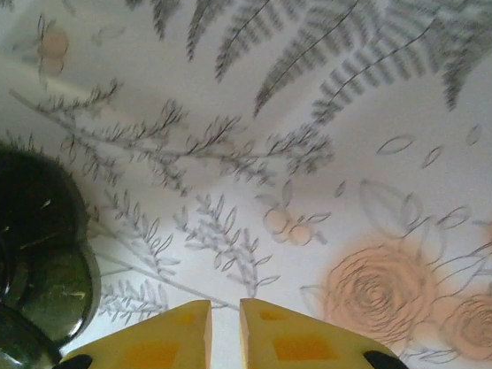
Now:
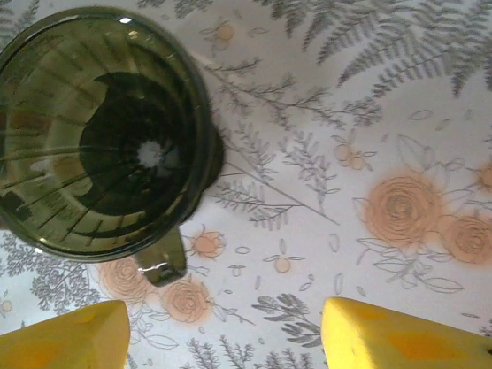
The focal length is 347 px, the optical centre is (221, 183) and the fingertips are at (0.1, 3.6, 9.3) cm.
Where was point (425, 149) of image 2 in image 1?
[406, 199]
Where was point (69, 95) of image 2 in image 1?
out of view
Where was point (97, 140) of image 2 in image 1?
out of view
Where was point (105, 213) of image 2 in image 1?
out of view
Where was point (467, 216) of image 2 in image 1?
[477, 294]
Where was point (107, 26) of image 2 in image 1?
out of view
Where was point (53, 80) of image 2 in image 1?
out of view
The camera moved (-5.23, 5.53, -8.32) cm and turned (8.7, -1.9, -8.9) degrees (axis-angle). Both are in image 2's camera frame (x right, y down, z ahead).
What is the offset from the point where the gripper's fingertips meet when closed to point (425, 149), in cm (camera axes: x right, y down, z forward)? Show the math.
In image 1: (406, 199)
Lens distortion: small
With the camera's turn undone = (406, 199) rotated by (-8.7, 1.9, 8.9) degrees = (417, 284)
Shift in y = 284 - 149 = 135 px
Pixels from centre = 284 - 183 = 101 px
Depth = (focal length * move down - pixels from centre * move ahead) / shift = (347 * 5.53 - 101 * (-8.32)) / 135 = (1918.91 - (-840.32)) / 135 = 2759.23 / 135 = 20.4 cm
Right of the camera = (x - centre x) * depth / focal length = (425 - 221) * 20.4 / 347 = 12.0 cm
Down from the camera = (y - centre y) * depth / focal length = (149 - 183) * 20.4 / 347 = -2.0 cm
From the fingertips = (right, down, depth) - fingertips = (12.0, -2.0, 20.4) - (0.1, 3.6, 9.3) = (11.9, -5.6, 11.1) cm
Between the fingers? no
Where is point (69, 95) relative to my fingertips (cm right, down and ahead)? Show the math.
In image 1: out of view, so can't triangulate
Depth ~ 17.5 cm
Right of the camera = (x - centre x) * depth / focal length = (69 - 221) * 17.5 / 347 = -7.7 cm
Down from the camera = (y - centre y) * depth / focal length = (95 - 183) * 17.5 / 347 = -4.4 cm
From the fingertips = (right, down, depth) - fingertips = (-7.7, -4.4, 17.5) - (0.1, 3.6, 9.3) = (-7.8, -8.0, 8.2) cm
Between the fingers? no
